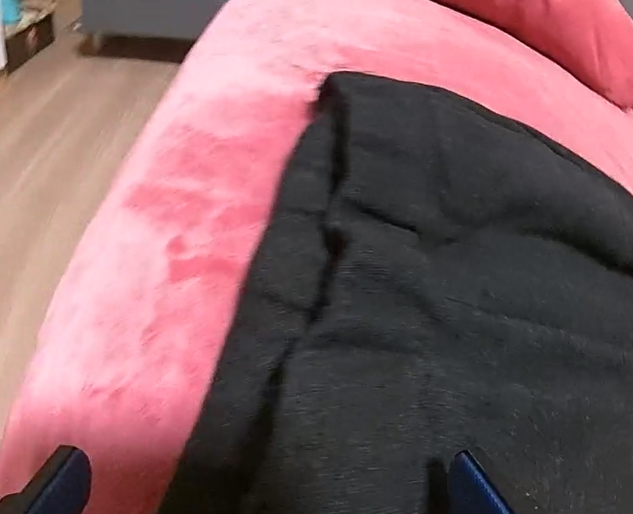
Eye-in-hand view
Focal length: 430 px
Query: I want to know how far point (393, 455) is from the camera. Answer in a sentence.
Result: The picture puts point (393, 455) at a depth of 10.4 cm.
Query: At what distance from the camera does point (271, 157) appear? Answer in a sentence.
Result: The camera is separated from point (271, 157) by 21.9 cm.
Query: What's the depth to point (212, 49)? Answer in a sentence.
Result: The estimated depth of point (212, 49) from the camera is 31.3 cm.
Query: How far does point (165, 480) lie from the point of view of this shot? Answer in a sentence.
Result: The distance from the camera to point (165, 480) comes out to 11.1 cm.
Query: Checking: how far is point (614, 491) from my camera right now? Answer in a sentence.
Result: The distance from the camera to point (614, 491) is 11.5 cm.
